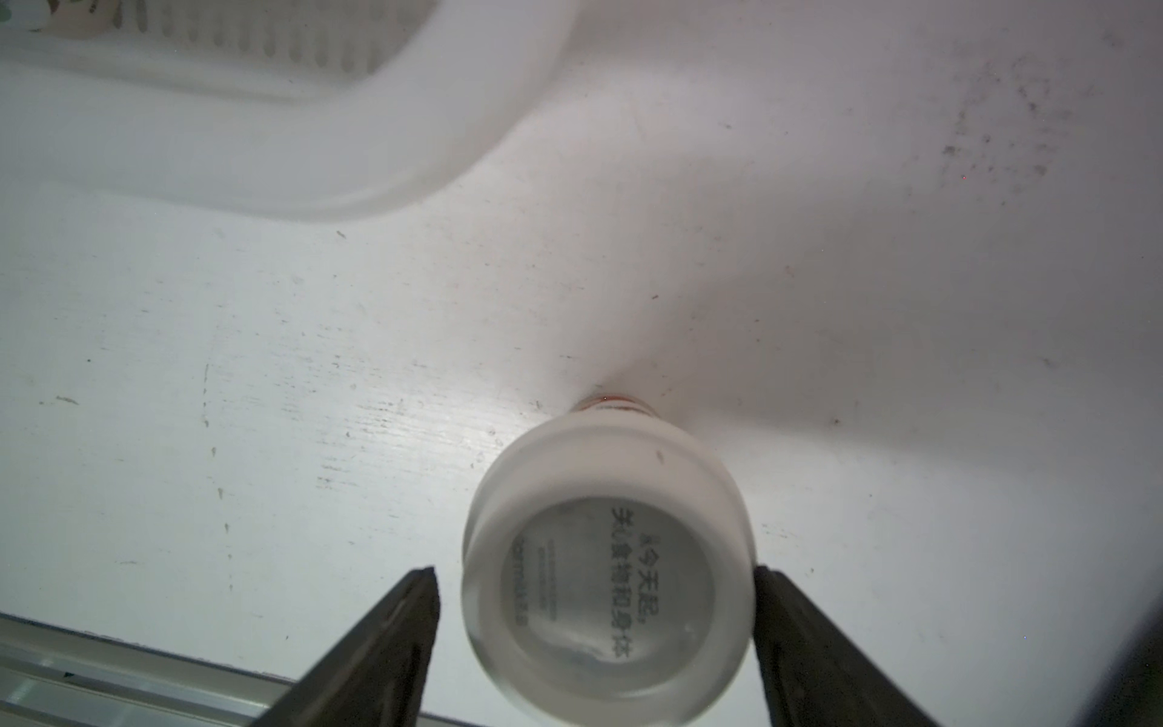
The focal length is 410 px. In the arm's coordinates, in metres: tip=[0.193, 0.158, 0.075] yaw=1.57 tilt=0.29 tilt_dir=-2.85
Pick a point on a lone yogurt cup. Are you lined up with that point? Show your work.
Lone yogurt cup: pixel (607, 559)
Where the gripper would land: (586, 593)
Error right in the picture ≈ 0.005 m
Error up in the picture ≈ 0.013 m
Picture right, in the arm's axes = (cos(yaw), sin(yaw)) = (cos(1.57), sin(1.57)) = (0.001, 1.000)
Picture up, in the arm's axes = (-sin(yaw), cos(yaw)) = (-1.000, 0.001)
Move = error right * picture right + error up * picture up = 0.005 * (0.001, 1.000) + 0.013 * (-1.000, 0.001) = (-0.013, 0.005) m
Target = tip + move = (0.193, 0.158) + (-0.013, 0.005) = (0.180, 0.163) m
Length of the move = sqrt((-0.013)^2 + 0.005^2) = 0.014 m
Lined up (within 0.02 m)? 0.014 < 0.02, so yes
